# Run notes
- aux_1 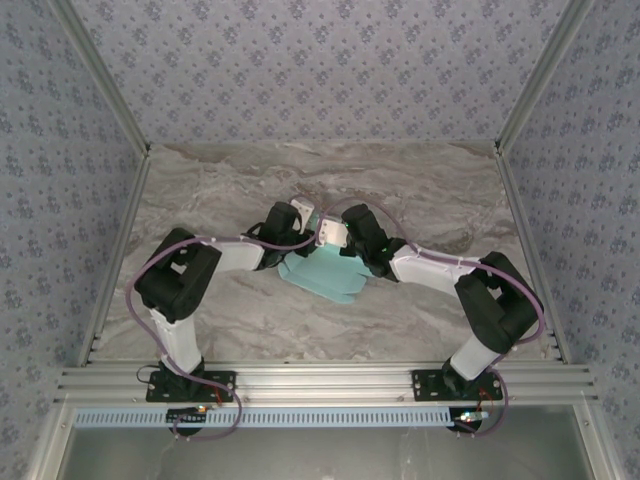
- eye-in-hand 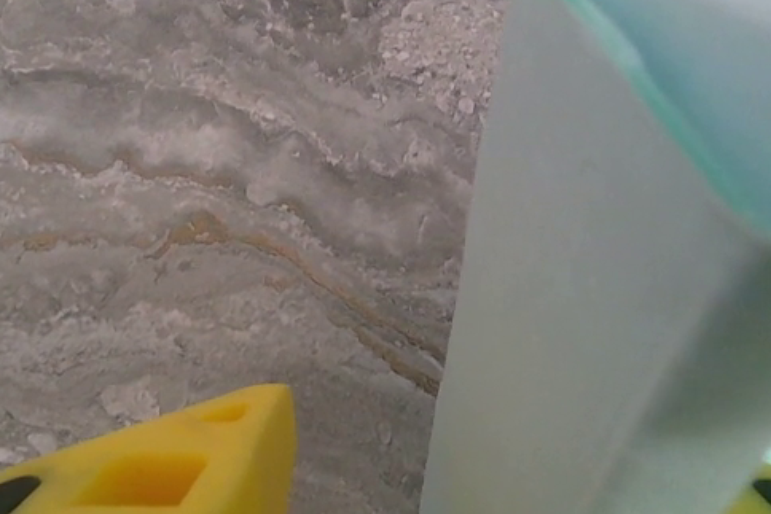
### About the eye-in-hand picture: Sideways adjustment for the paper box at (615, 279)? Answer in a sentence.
That's 0.7 inches right.

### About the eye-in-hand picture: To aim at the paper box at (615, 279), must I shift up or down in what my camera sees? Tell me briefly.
Up, toward the paper box at (615, 279).

